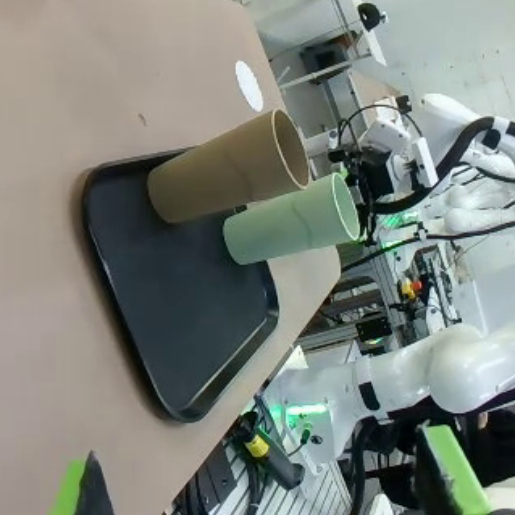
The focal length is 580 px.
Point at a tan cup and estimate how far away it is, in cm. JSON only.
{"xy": [252, 163], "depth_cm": 55.2}
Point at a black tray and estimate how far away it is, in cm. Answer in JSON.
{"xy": [199, 312], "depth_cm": 64.2}
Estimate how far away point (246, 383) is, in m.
0.69
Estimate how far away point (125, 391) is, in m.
0.49
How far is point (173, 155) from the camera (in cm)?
66.3
